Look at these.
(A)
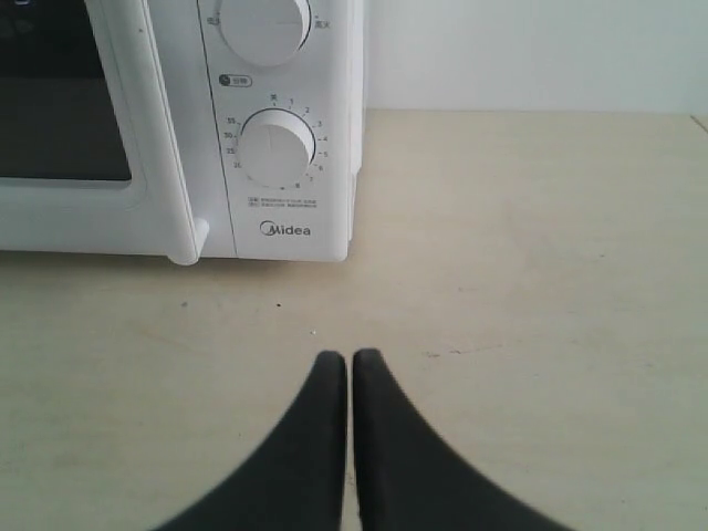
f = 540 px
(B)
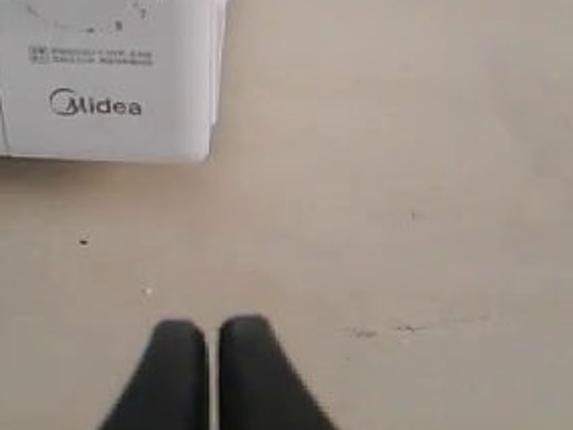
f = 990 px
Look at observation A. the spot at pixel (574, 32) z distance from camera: 607 millimetres
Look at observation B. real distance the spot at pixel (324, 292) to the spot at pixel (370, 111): 123 millimetres
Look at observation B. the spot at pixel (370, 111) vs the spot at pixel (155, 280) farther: the spot at pixel (370, 111)
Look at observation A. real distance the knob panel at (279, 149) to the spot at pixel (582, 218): 295 millimetres
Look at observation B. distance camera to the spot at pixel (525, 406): 341 millimetres
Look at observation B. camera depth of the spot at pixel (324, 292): 376 millimetres
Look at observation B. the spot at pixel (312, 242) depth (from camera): 397 millimetres
